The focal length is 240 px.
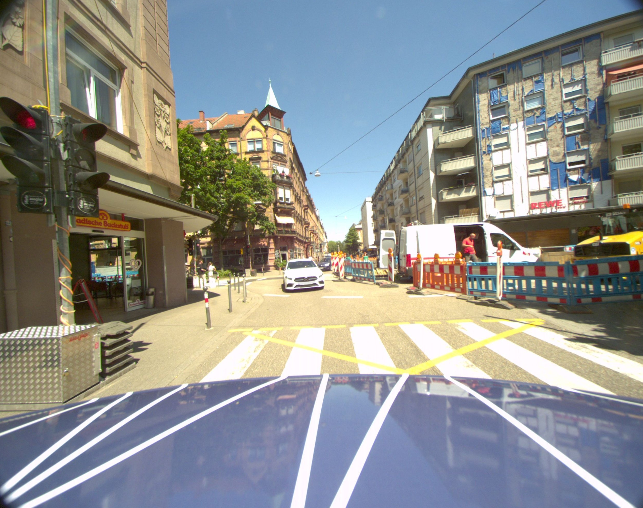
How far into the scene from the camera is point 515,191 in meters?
19.9

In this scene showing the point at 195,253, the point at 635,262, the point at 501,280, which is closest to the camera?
the point at 501,280

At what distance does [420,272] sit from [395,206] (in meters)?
33.0

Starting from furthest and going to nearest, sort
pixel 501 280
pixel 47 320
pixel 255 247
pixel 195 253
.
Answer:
pixel 255 247 → pixel 195 253 → pixel 501 280 → pixel 47 320

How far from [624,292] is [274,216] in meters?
28.4

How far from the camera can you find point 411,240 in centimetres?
990

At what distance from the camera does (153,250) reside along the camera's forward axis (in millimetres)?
7289

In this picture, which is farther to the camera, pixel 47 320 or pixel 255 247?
pixel 255 247

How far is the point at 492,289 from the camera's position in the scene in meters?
8.70

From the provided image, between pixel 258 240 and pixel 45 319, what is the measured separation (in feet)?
84.8

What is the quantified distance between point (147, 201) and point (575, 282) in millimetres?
9625

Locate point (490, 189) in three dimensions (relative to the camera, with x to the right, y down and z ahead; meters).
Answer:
(15.16, -5.73, 20.75)

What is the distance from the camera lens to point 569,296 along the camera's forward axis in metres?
6.95

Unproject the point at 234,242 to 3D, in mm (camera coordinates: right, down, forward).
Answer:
(-11150, -1459, 30434)

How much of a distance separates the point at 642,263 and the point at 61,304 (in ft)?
47.8

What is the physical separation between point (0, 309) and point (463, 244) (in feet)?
45.6

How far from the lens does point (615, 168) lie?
1712 cm

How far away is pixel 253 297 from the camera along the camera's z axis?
10.6 metres

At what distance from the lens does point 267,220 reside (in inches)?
983

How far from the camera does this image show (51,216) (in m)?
2.55

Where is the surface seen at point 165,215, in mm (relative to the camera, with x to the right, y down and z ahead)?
(-4431, -1078, 6800)

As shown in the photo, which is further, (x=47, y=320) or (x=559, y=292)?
(x=559, y=292)

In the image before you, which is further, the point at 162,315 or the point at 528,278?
the point at 162,315
